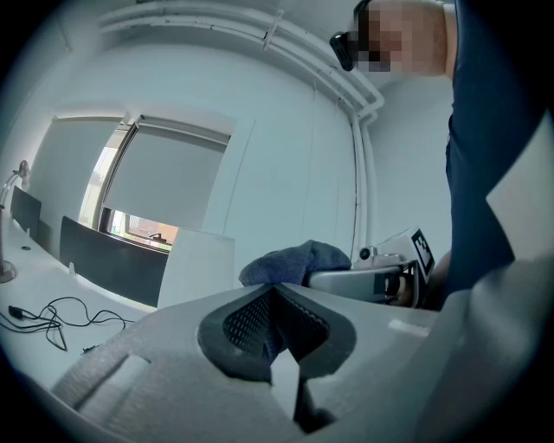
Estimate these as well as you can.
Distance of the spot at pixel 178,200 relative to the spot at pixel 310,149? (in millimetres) about 963 millimetres
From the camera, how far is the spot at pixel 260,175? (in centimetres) about 70.4 centimetres
